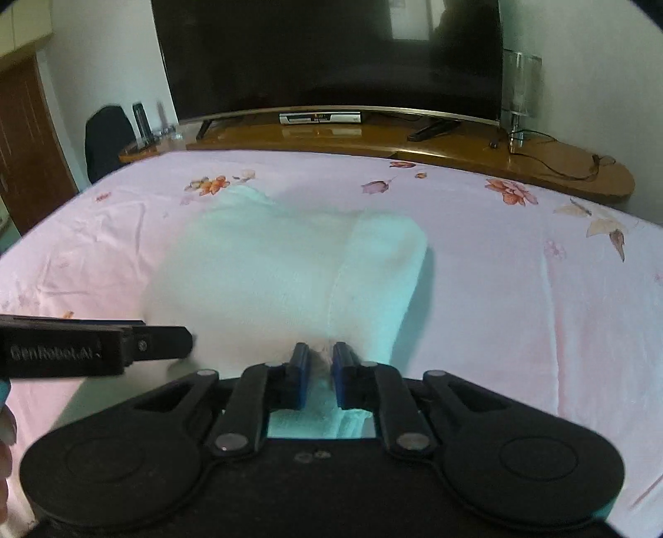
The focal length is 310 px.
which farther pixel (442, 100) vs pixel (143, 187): Pixel (442, 100)
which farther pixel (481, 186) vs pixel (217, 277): Pixel (481, 186)
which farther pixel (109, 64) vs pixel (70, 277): Pixel (109, 64)
